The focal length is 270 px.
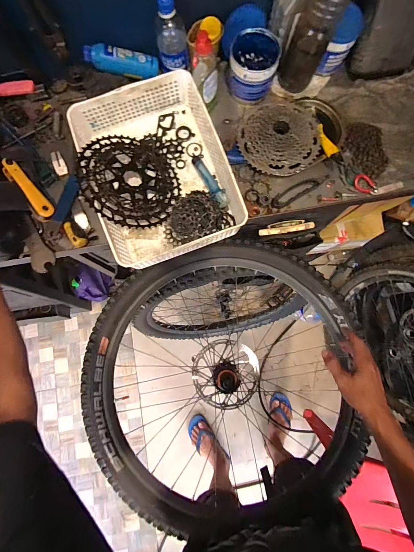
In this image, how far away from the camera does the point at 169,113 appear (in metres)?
0.594

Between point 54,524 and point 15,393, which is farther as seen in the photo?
point 15,393

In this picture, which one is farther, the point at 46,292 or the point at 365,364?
the point at 46,292

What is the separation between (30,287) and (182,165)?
71.7 cm

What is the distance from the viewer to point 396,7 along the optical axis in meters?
0.540

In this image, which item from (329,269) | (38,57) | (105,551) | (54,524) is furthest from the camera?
(329,269)

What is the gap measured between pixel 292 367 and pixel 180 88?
4.020 feet

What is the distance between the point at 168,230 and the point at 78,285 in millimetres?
837

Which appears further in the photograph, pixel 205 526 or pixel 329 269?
pixel 329 269

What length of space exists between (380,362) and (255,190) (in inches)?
44.49

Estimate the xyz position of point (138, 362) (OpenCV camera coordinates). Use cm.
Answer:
(-33.5, 42.5, 135.9)

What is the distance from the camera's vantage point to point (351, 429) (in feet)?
2.049

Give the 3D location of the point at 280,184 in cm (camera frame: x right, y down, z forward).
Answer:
(16.1, -20.0, 59.8)

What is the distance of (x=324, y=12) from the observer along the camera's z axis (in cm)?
48.0

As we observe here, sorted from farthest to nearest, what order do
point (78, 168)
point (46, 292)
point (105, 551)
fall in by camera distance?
point (46, 292)
point (78, 168)
point (105, 551)

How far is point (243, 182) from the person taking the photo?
0.600m

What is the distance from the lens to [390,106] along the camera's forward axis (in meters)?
0.630

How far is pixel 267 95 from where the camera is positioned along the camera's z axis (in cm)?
64.2

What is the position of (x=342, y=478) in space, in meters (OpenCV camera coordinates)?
(0.295, 0.440, 0.601)

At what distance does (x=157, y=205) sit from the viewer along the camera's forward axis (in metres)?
0.525

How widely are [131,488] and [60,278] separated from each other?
837 mm

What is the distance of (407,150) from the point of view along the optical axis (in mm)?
608

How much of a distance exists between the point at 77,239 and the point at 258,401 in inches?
43.14
